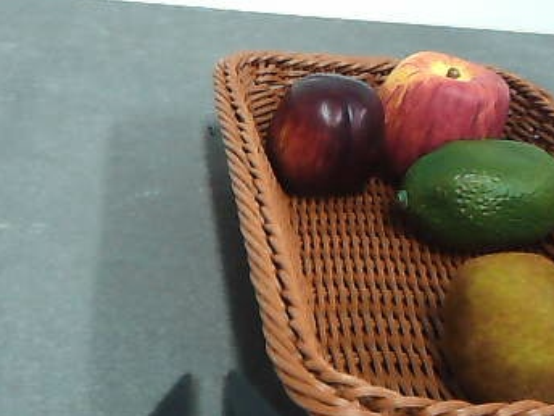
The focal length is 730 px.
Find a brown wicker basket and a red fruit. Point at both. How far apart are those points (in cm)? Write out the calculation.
Brown wicker basket: pixel (329, 381), depth: about 20.7 cm
Red fruit: pixel (442, 104), depth: about 37.7 cm
Difference in the image plane: about 13.5 cm
Depth difference = 37.7 - 20.7 = 17.0 cm
Straight-line distance = sqrt(difference in the image plane^2 + depth difference^2) = sqrt(13.5^2 + 17.0^2) = 21.7 cm
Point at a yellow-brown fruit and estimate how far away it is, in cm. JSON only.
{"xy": [530, 329], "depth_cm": 25.3}
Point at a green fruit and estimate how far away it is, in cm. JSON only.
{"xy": [488, 192], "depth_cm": 33.9}
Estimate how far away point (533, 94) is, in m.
0.423
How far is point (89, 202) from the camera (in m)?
0.389
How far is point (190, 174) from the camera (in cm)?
42.7
